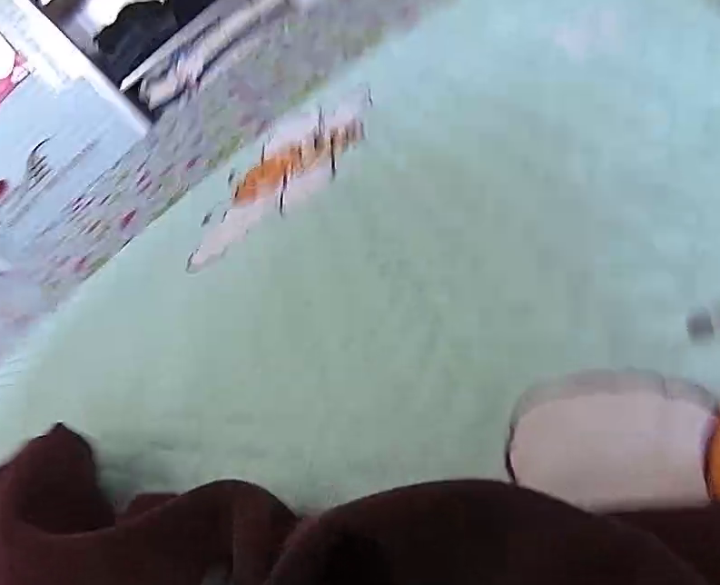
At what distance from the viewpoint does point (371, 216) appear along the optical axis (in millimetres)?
292

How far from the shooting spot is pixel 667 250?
0.548ft

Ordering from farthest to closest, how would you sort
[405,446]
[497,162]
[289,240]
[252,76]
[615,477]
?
[252,76]
[289,240]
[497,162]
[405,446]
[615,477]

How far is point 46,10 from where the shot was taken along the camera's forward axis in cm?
193.3

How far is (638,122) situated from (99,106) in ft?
6.923

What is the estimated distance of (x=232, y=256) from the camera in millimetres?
364

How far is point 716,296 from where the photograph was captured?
5.73 inches

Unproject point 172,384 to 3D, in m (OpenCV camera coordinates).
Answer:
(-0.083, 0.040, 0.291)

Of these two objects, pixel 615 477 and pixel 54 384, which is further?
pixel 54 384

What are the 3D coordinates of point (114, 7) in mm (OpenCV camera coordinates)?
(-813, -1028, 2120)

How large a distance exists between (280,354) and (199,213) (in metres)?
0.257

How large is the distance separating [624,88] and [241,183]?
0.953 feet

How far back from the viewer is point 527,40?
1.125 feet

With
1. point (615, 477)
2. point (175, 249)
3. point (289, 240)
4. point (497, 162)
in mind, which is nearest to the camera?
point (615, 477)

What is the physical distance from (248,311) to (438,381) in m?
0.134

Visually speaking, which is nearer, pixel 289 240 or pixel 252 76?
pixel 289 240

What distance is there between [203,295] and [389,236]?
0.403ft

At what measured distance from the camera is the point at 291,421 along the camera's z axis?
0.213 m

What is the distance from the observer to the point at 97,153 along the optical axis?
208.7 cm

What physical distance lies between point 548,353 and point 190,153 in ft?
2.065

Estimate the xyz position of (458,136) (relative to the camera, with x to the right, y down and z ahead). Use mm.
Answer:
(45, -71, 301)

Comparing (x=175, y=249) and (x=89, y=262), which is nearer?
(x=175, y=249)

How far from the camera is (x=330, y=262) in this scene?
0.284 metres
